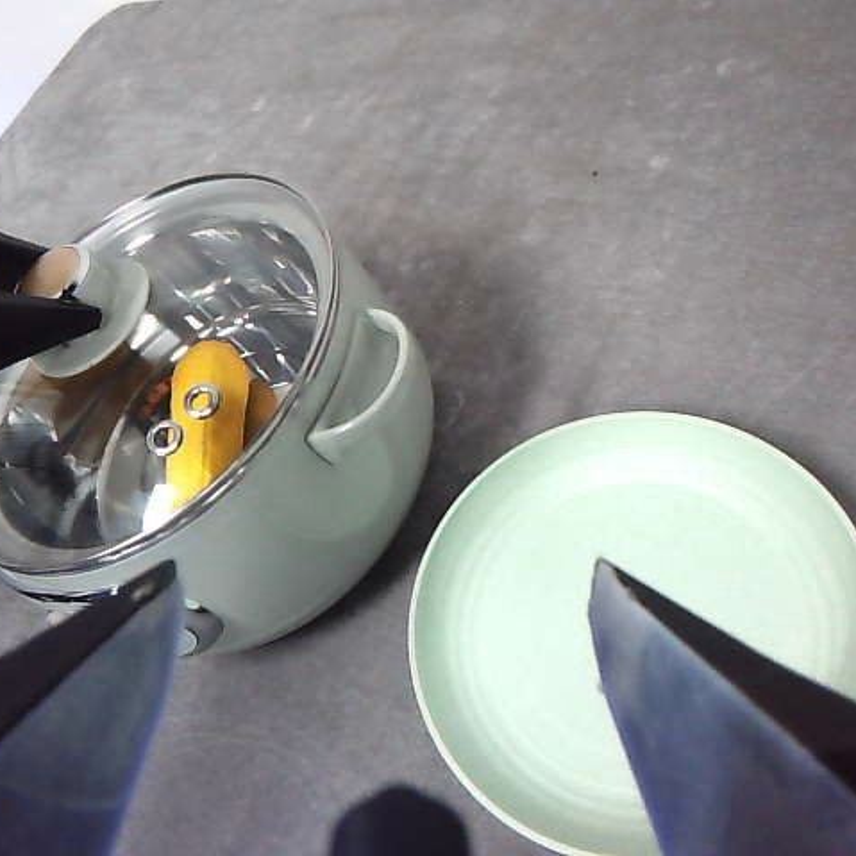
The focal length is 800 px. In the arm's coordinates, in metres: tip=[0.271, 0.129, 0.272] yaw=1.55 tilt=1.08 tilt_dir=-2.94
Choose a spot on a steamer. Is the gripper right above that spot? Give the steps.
Steamer: pixel (320, 519)
Spot straight below the gripper: below the image
Error right in the image ≈ -0.104 m
Error up in the image ≈ 0.137 m
Image right, in the arm's axes = (cos(yaw), sin(yaw)) = (cos(1.55), sin(1.55)) = (0.021, 1.000)
Image up, in the arm's axes = (-sin(yaw), cos(yaw)) = (-1.000, 0.021)
Move = error right × image right + error up × image up = -0.104 × (0.021, 1.000) + 0.137 × (-1.000, 0.021) = (-0.139, -0.101) m
New position = tip + move = (0.271, 0.129) + (-0.139, -0.101) = (0.132, 0.028) m
Distance to move = √((-0.139)² + (-0.101)²) = 0.172 m
Lined up (within 0.02 m)? 0.172 ≥ 0.02, so no
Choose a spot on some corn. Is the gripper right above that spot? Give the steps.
Corn: pixel (209, 436)
Spot straight below the gripper: below the image
Error right in the image ≈ -0.163 m
Error up in the image ≈ 0.191 m
Image right, in the arm's axes = (cos(yaw), sin(yaw)) = (cos(1.55), sin(1.55)) = (0.021, 1.000)
Image up, in the arm's axes = (-sin(yaw), cos(yaw)) = (-1.000, 0.021)
Move = error right × image right + error up × image up = -0.163 × (0.021, 1.000) + 0.191 × (-1.000, 0.021) = (-0.194, -0.159) m
New position = tip + move = (0.271, 0.129) + (-0.194, -0.159) = (0.077, -0.030) m
Distance to move = √((-0.194)² + (-0.159)²) = 0.251 m
Lined up (within 0.02 m)? 0.251 ≥ 0.02, so no
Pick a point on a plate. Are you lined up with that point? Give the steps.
Plate: pixel (553, 553)
Spot straight below the gripper: below the image
Error right in the image ≈ -0.010 m
Error up in the image ≈ 0.138 m
Image right, in the arm's axes = (cos(yaw), sin(yaw)) = (cos(1.55), sin(1.55)) = (0.021, 1.000)
Image up, in the arm's axes = (-sin(yaw), cos(yaw)) = (-1.000, 0.021)
Move = error right × image right + error up × image up = -0.010 × (0.021, 1.000) + 0.138 × (-1.000, 0.021) = (-0.138, -0.007) m
New position = tip + move = (0.271, 0.129) + (-0.138, -0.007) = (0.133, 0.122) m
Distance to move = √((-0.138)² + (-0.007)²) = 0.138 m
Lined up (within 0.02 m)? 0.138 ≥ 0.02, so no
